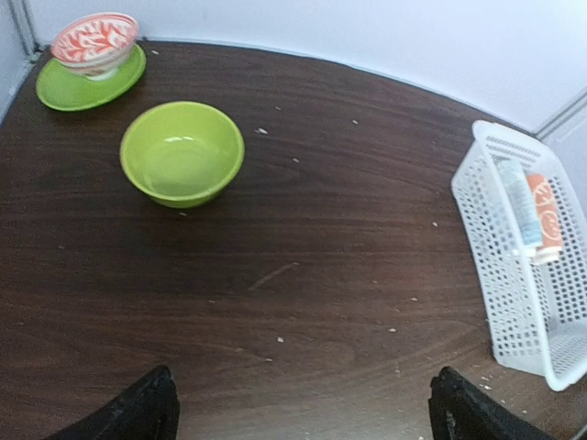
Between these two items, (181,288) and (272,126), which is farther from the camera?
(272,126)

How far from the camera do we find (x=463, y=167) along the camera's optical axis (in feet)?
1.27

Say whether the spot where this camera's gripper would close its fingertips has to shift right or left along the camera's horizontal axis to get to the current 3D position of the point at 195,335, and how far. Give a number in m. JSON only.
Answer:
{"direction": "left", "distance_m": 0.094}

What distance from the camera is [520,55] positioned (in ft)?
1.49

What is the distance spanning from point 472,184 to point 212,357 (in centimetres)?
37.7

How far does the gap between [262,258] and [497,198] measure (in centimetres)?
28.4

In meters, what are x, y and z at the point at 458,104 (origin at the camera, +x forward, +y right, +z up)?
(0.548, 0.325, 0.259)

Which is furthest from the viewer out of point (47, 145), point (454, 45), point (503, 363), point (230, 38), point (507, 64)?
point (507, 64)

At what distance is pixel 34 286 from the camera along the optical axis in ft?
0.70

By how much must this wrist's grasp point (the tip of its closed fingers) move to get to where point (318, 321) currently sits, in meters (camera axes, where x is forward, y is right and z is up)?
(0.196, 0.016, -0.036)

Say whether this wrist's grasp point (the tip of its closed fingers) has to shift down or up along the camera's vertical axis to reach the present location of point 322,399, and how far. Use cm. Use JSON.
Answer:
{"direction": "down", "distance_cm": 10.6}

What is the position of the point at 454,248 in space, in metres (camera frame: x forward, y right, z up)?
(0.381, 0.206, -0.026)

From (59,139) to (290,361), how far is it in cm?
35.5

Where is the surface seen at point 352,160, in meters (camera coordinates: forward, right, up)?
(0.384, 0.065, 0.087)

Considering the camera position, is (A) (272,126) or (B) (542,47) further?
(B) (542,47)

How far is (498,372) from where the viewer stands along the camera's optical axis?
1.076ft

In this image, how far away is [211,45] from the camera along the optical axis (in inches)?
15.79

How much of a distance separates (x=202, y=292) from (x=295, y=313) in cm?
9.0

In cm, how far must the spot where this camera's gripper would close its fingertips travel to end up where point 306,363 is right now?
19.1

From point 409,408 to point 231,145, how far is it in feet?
1.08

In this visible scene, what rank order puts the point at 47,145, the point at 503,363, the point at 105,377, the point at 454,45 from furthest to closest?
1. the point at 454,45
2. the point at 503,363
3. the point at 47,145
4. the point at 105,377

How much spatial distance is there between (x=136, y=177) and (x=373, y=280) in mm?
262

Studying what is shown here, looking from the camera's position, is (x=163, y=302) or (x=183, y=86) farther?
(x=183, y=86)

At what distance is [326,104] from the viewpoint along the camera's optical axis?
16.27 inches

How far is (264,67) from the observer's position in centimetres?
41.1

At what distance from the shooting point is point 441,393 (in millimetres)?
84

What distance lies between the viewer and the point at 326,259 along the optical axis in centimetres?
31.8
